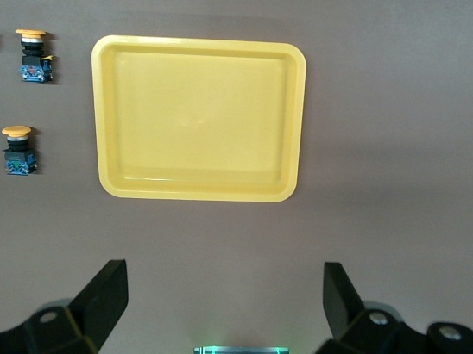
the yellow tray at column 198, row 116_width: 33.4 centimeters.
the yellow tray at column 198, row 116 observed depth: 56.8 centimeters.
